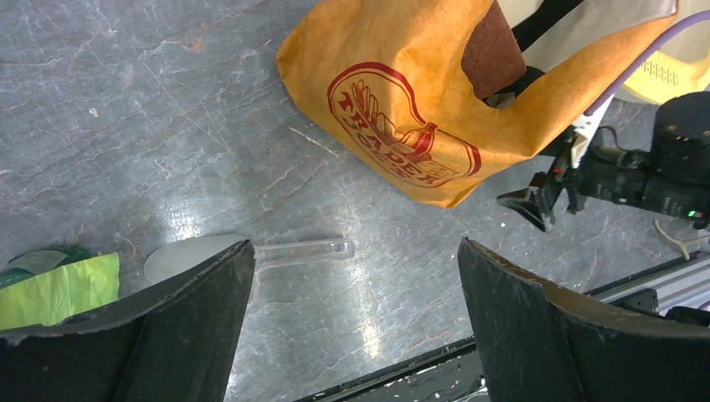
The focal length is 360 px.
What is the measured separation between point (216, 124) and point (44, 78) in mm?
163

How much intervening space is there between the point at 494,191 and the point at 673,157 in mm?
248

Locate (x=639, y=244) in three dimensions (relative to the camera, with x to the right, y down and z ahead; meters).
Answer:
(0.507, 0.077, 0.652)

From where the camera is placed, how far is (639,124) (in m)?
0.64

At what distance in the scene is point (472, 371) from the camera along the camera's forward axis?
1.750 feet

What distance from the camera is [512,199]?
45.5cm

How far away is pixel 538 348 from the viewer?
0.275 feet

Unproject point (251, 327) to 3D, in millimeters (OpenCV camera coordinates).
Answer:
(-130, 149, 429)

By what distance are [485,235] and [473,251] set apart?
0.43m

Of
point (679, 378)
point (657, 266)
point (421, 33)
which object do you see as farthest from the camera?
point (657, 266)

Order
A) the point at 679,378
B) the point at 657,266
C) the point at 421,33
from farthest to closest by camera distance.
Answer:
the point at 657,266 → the point at 421,33 → the point at 679,378

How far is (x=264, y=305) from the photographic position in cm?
43.3

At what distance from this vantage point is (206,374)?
102 mm

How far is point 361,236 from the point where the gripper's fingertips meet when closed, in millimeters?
324

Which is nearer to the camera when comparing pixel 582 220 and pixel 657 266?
pixel 582 220

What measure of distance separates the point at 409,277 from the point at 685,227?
0.60 meters

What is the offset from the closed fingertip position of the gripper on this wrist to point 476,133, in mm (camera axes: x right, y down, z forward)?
(91, -71, 130)

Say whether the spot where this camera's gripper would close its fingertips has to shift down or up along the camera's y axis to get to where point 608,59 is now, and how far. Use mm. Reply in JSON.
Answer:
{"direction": "up", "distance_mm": 113}

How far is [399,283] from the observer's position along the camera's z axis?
19.37 inches

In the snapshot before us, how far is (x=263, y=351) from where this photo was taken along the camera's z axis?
43.4cm

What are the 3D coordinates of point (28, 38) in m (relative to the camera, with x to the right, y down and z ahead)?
(-0.324, -0.160, 0.351)

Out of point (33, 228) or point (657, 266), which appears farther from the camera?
point (657, 266)

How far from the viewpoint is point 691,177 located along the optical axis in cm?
30.8

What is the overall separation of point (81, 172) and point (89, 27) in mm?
149

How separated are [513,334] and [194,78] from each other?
0.42m

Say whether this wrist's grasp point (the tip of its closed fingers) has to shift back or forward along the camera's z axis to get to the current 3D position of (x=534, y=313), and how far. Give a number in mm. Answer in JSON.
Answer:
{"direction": "back", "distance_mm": 63}

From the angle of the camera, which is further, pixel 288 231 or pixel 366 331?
pixel 366 331
